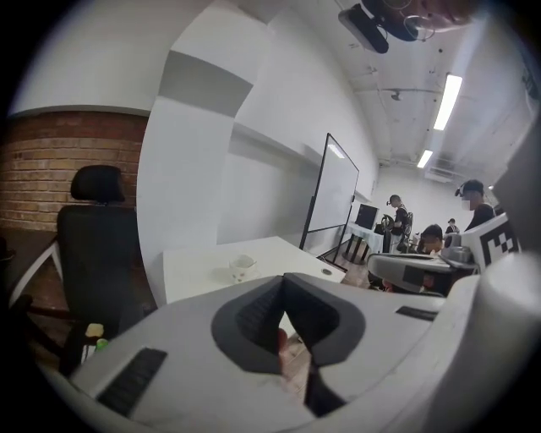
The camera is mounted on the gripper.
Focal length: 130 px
**Question:** Estimate the distance from the camera to the point at (x=365, y=166).
(1) 2565 millimetres
(2) 1167 millimetres
**Answer:** 1

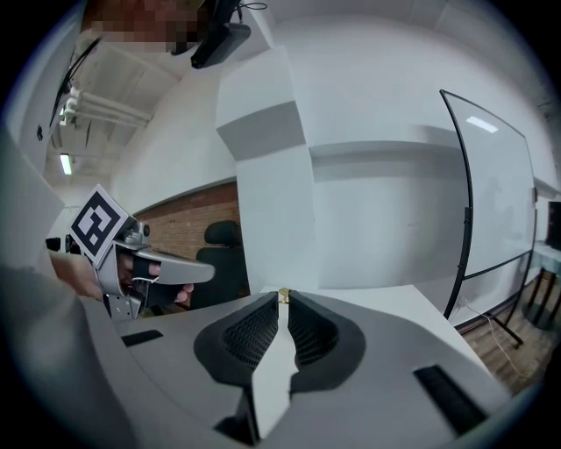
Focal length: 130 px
**Question:** Estimate the distance from the camera to the point at (x=246, y=135).
(1) 862 millimetres
(2) 536 millimetres
**Answer:** 2

